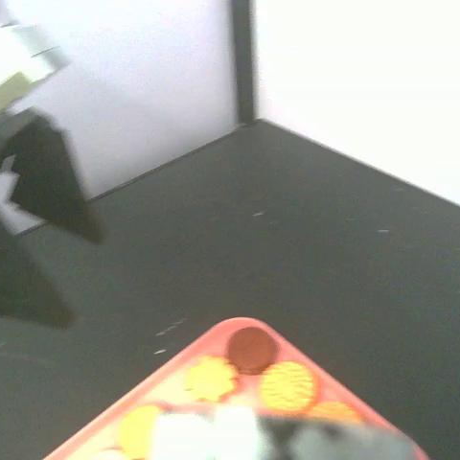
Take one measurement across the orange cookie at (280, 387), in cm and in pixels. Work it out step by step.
Physical span ≈ 4.9 cm
Endpoints: (259, 387), (317, 387)
Span in the image = 317 - 259 = 58 px
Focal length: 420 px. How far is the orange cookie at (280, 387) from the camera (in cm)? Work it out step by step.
Distance from the camera = focal length × physical span / span in the image = 420 × 4.9 / 58 = 35.5 cm
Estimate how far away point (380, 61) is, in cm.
53.9
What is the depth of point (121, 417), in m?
0.343
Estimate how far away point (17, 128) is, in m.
0.247
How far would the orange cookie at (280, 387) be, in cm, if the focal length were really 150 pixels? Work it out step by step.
Distance from the camera = focal length × physical span / span in the image = 150 × 4.9 / 58 = 12.7 cm
